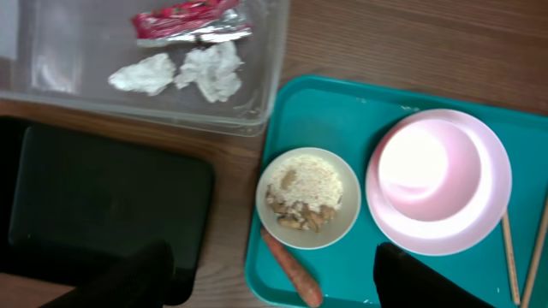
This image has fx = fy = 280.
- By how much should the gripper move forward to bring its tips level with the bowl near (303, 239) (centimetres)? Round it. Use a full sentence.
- The approach depth from the fingertips to the bowl near (303, 239) is about 19 centimetres.
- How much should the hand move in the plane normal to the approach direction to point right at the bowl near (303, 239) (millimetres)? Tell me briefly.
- The gripper should go 35 millimetres right and 170 millimetres down.
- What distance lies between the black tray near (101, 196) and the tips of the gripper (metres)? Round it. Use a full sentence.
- The gap from the gripper tips to the black tray near (101, 196) is around 0.35 metres.
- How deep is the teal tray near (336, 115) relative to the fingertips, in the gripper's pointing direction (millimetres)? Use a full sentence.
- The remaining forward travel before the fingers are even with the teal tray near (336, 115) is 275 millimetres.
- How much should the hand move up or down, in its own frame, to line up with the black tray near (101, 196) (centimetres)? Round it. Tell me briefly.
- Move the gripper 14 centimetres down.
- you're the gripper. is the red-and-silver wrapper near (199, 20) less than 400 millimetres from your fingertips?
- Yes.
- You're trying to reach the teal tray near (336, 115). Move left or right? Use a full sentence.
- From the hand's current position, the teal tray near (336, 115) is to the right.
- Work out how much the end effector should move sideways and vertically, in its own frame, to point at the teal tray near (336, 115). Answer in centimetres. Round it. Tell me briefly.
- The gripper should go 8 centimetres right and 4 centimetres down.
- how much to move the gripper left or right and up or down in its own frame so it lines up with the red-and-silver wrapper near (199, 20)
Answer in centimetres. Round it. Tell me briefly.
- The gripper should go 8 centimetres left and 7 centimetres up.
